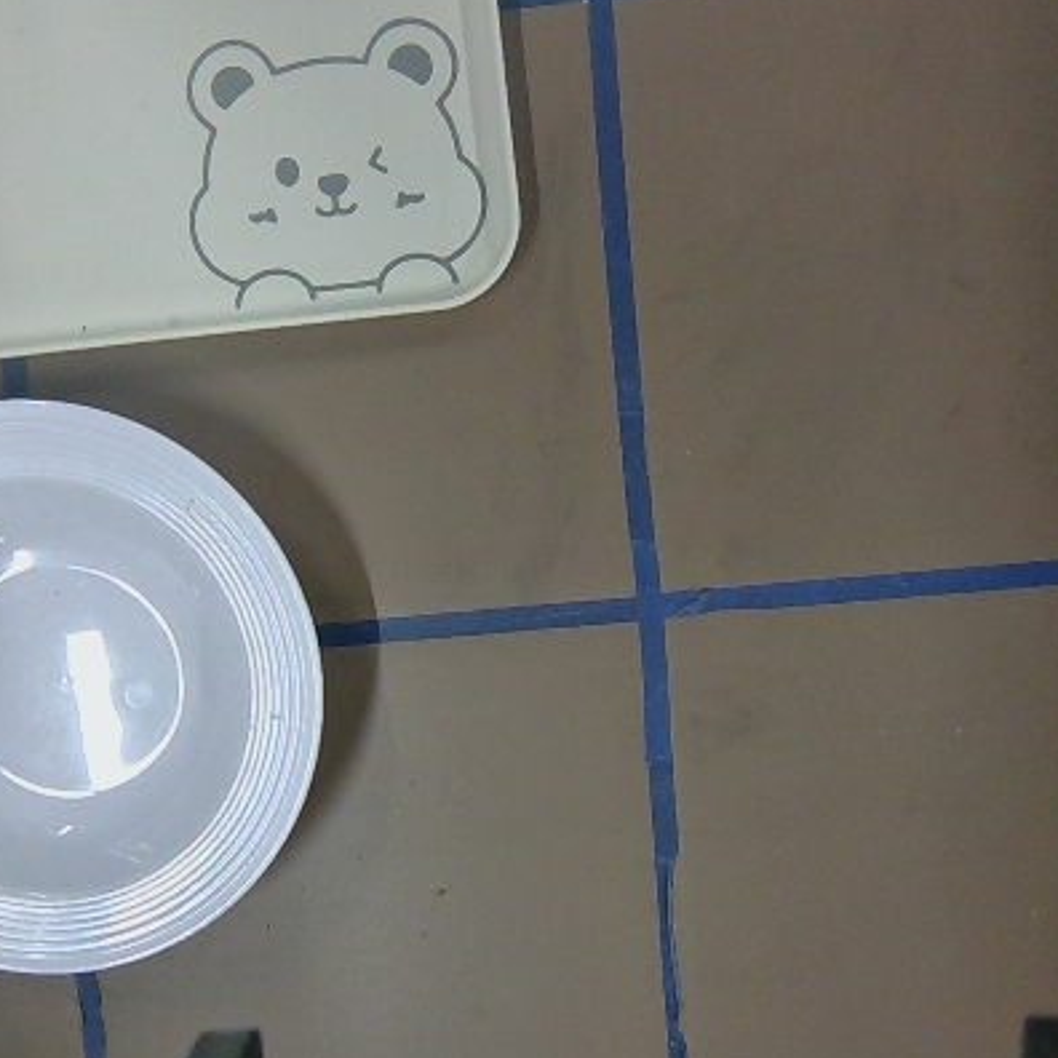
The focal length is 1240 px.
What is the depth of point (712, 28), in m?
0.47
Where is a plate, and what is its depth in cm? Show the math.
Location: (41, 671)
Edge pixels: (38, 402), (38, 971)
Size in the image = 971 − 402 = 569 px
Actual size ≈ 22.3 cm
Distance = focal length × actual size / size in the image = 1240 × 22.3 / 569 = 48.6 cm
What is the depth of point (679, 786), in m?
0.50
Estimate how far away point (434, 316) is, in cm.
48.8
